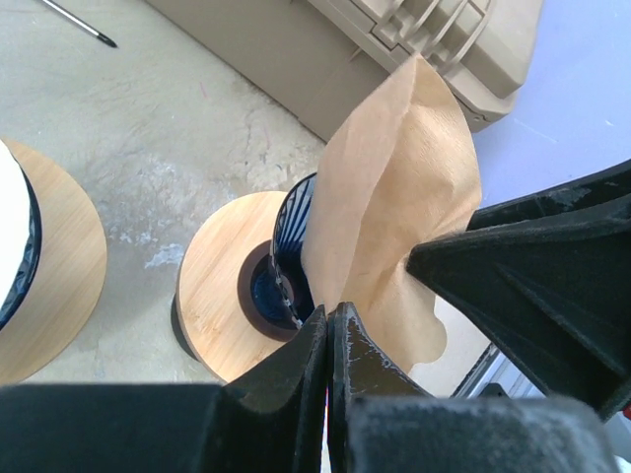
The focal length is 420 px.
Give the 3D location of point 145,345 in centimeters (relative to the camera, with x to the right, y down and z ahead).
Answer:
(-12.9, 8.4, 33.8)

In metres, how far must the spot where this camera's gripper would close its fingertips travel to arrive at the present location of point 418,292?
0.031

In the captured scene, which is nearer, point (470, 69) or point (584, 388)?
point (584, 388)

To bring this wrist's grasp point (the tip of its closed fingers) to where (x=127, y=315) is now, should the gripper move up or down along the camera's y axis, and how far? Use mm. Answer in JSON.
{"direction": "down", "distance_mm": 35}

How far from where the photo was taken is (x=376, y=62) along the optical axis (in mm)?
334

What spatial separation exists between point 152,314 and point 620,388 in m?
0.319

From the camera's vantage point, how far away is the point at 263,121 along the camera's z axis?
439 mm

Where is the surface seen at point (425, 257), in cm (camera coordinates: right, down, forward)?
(3.8, 0.7, 14.3)

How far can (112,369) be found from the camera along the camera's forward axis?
1.065 feet

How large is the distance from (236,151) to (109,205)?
12.2 cm

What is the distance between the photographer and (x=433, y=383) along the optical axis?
442mm

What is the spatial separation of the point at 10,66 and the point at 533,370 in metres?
0.417

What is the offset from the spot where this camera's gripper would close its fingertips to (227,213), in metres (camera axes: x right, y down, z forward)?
(-0.057, -0.039, 0.098)

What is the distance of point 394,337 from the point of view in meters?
0.149

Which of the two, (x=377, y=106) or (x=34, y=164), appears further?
(x=34, y=164)

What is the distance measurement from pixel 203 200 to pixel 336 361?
1.048 ft

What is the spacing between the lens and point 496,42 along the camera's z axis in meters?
0.291

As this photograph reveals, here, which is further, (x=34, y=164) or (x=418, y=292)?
(x=34, y=164)

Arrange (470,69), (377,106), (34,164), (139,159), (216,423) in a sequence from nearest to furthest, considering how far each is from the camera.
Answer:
(216,423)
(377,106)
(34,164)
(470,69)
(139,159)

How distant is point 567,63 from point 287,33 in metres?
0.307

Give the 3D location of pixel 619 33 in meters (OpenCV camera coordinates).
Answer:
(0.300, -0.201, 0.386)

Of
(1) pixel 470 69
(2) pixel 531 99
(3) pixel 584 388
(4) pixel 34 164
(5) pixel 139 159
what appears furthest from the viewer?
(2) pixel 531 99

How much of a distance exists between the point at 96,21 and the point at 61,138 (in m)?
0.119

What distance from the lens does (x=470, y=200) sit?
0.486 feet

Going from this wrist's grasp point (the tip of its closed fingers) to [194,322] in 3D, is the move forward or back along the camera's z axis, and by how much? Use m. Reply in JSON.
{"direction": "forward", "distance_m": 0.073}

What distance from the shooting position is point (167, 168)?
38.2cm

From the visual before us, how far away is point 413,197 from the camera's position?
140mm
